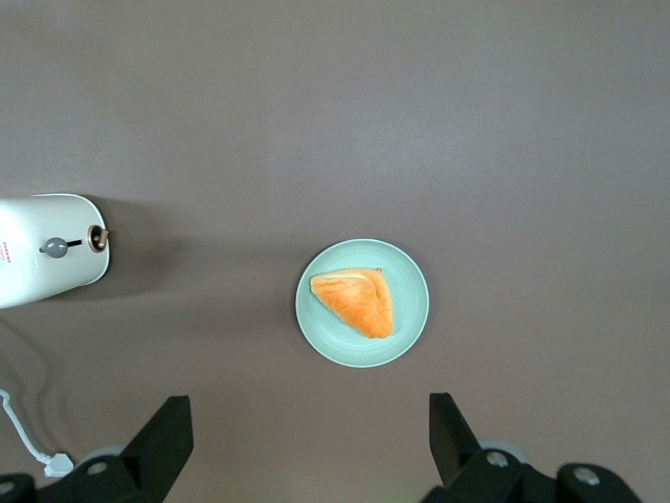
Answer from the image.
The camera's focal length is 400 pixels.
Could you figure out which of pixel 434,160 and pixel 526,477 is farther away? Pixel 434,160.
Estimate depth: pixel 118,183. ~59.5cm.
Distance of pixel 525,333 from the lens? ~63.6cm.
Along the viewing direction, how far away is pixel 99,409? ~64.6cm.
